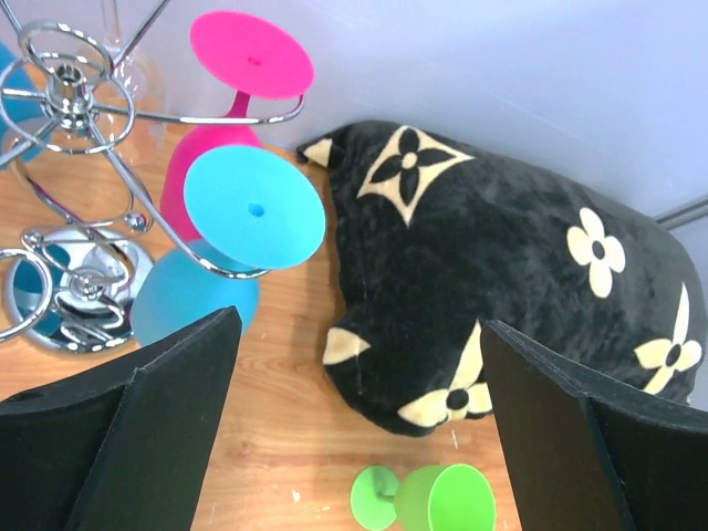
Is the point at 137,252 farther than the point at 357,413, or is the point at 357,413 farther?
the point at 357,413

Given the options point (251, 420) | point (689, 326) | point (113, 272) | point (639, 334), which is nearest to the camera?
point (113, 272)

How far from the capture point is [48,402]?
66 mm

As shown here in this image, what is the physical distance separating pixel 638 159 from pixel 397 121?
40.8 cm

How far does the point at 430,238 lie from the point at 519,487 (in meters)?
0.40

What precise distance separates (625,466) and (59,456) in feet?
0.28

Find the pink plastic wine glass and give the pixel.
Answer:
(249,55)

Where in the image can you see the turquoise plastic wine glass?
(253, 205)

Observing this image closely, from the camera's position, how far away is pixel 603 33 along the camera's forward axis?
48.5cm

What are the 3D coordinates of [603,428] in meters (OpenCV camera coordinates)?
(0.041, 0.027, 0.073)

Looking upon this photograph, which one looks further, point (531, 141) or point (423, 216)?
point (531, 141)

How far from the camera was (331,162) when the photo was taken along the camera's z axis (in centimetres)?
63.5

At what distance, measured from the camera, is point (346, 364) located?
19.51 inches

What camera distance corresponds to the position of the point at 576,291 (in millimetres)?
510

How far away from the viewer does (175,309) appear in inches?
10.81

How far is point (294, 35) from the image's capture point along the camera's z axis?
490mm

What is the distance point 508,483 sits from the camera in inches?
25.75

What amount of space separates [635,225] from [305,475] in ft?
1.85

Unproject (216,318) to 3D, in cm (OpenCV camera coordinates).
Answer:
(-4.4, 1.5, 13.1)
